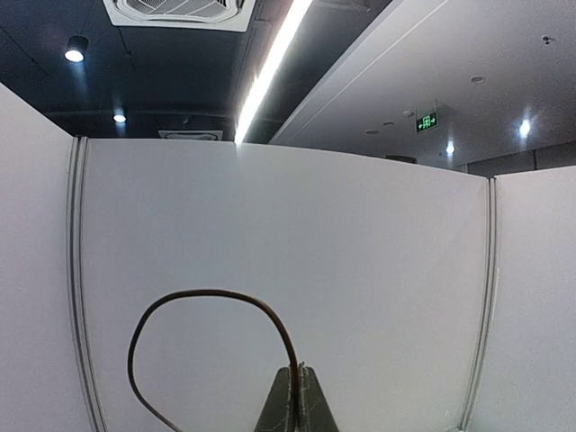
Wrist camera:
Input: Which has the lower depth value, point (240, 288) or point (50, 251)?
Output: Point (50, 251).
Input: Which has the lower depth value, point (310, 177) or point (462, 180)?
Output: Point (310, 177).
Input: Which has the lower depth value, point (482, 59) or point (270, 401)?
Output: Point (270, 401).
